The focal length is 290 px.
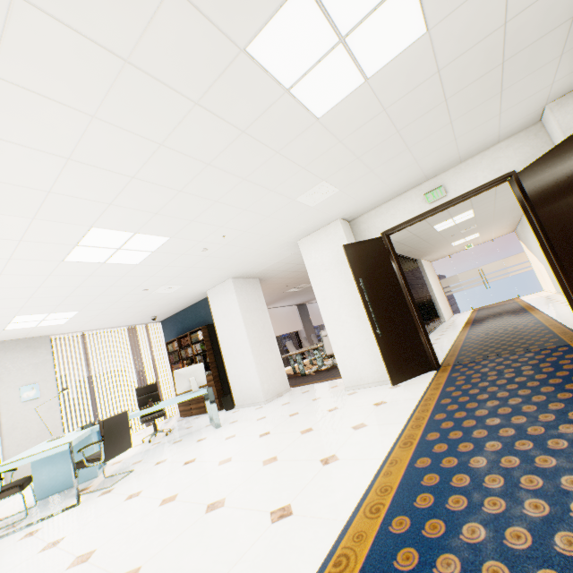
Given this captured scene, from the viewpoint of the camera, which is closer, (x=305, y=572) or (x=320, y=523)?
(x=305, y=572)

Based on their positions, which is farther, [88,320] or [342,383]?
[88,320]

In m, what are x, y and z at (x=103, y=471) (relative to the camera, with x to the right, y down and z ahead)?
(-2.79, 2.82, 4.36)

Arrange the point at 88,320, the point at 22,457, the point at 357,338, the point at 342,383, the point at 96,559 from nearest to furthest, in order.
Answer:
the point at 96,559 < the point at 22,457 < the point at 357,338 < the point at 342,383 < the point at 88,320

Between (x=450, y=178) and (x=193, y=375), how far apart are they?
19.0 ft

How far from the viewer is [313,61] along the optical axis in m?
2.08

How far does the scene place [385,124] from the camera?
302 cm

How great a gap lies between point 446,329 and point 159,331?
9640mm

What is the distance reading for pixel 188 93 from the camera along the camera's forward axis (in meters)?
2.04

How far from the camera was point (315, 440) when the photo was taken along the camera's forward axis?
3.24 meters

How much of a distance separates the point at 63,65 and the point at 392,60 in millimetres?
2283

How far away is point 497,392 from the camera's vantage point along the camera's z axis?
300 cm

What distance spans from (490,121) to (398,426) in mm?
3824

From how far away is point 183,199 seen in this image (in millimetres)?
3248

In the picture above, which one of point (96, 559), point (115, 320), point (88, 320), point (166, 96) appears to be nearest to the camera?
point (166, 96)

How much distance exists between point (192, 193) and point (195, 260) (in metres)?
2.14

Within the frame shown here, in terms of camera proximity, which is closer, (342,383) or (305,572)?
(305,572)

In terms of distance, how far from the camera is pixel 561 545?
120 centimetres

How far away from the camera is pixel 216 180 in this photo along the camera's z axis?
3.09 metres

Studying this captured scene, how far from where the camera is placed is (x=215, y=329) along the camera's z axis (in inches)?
310

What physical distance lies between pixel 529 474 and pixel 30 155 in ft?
12.9

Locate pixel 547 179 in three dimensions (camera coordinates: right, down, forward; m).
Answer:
(3.38, -1.39, 3.71)

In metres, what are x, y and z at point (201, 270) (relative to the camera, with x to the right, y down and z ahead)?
(-1.71, -0.32, 5.79)
